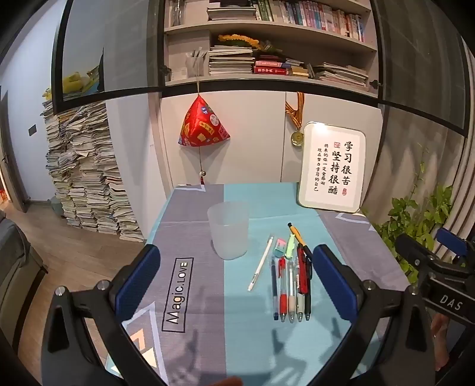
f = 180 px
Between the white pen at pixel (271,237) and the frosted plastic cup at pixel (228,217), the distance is eleven centimetres.
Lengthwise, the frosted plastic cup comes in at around eleven centimetres.
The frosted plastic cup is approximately seven centimetres in width.
